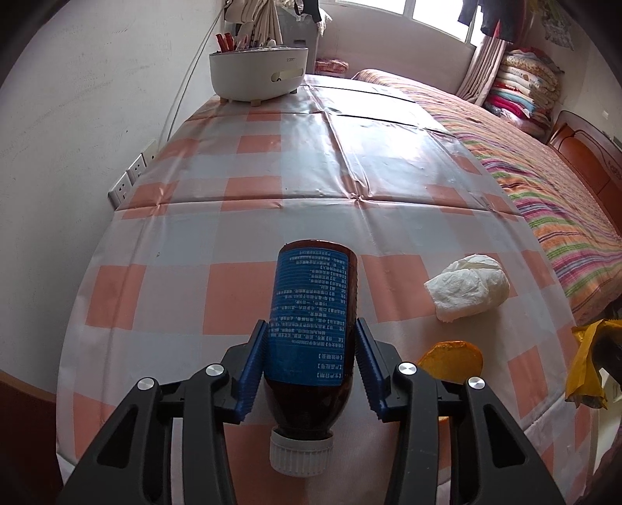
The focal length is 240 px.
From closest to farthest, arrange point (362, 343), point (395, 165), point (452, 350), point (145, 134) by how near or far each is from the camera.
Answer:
1. point (362, 343)
2. point (452, 350)
3. point (395, 165)
4. point (145, 134)

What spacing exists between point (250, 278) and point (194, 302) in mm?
42

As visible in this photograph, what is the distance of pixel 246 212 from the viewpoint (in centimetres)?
20.0

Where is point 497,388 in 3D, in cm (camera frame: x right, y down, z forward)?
(14.2, 9.5, 12.1)

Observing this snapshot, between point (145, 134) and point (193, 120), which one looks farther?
point (145, 134)

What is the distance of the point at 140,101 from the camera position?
0.40 meters

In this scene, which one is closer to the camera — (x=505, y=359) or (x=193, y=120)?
(x=505, y=359)

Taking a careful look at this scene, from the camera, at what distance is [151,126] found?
0.49 metres

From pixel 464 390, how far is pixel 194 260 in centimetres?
18.2

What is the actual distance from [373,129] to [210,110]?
310 mm

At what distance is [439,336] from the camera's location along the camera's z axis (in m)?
0.15

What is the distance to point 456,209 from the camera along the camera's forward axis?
23.8 cm

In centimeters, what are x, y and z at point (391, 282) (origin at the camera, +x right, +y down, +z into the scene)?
(6.0, 1.4, 17.1)

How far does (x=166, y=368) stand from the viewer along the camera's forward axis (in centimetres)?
11.8

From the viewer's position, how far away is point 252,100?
14.63 inches

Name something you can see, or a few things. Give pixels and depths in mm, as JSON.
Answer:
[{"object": "brown bottle", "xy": [313, 311], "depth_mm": 96}, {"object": "orange peel", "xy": [451, 359], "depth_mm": 112}, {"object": "checked tablecloth", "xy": [218, 241], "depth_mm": 179}, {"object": "crumpled white tissue", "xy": [469, 288], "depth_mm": 136}]

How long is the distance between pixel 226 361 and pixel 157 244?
14.2cm

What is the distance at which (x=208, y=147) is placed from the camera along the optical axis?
0.27 meters
